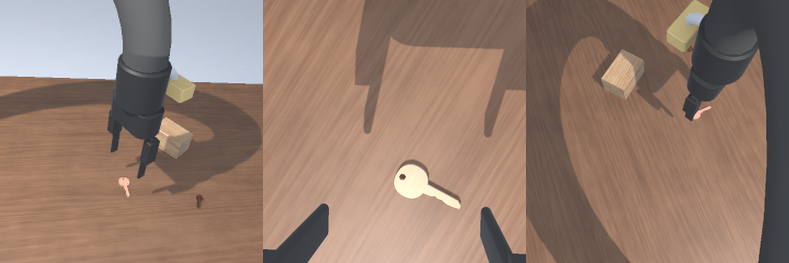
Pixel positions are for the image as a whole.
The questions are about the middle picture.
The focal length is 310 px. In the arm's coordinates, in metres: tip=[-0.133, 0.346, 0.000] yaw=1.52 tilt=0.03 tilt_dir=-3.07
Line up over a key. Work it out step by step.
Key: at (420, 185)
Where the gripper would land: (412, 188)
Offset right in the picture ≈ 0.005 m
Offset up in the picture ≈ 0.002 m
Picture right, in the arm's axes = (cos(yaw), sin(yaw)) = (cos(1.52), sin(1.52)) = (0.051, 0.999)
Picture up, in the arm's axes = (-sin(yaw), cos(yaw)) = (-0.999, 0.051)
Move = offset right × picture right + offset up × picture up = 0.005 × (0.051, 0.999) + 0.002 × (-0.999, 0.051) = (-0.002, 0.005) m
New position = tip + move = (-0.133, 0.346) + (-0.002, 0.005) = (-0.135, 0.351) m
Length of the move = √((-0.002)² + 0.005²) = 0.005 m
Already lined up (within 0.02 m)? 0.005 < 0.02, so yes
